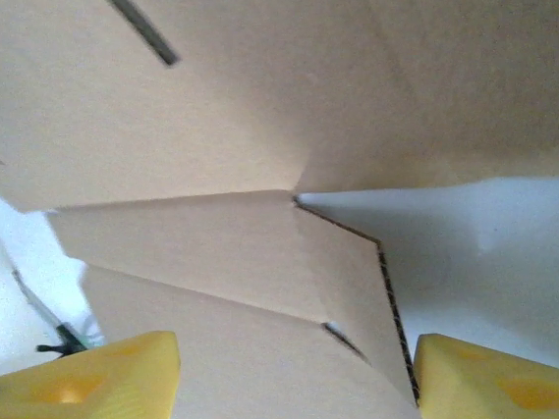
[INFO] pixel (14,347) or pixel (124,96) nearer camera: pixel (124,96)
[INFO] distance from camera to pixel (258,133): 12.1 cm
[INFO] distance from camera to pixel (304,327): 14.7 cm
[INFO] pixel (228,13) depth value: 10.7 cm
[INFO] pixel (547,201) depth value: 7.3 cm
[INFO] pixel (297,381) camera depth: 16.8 cm
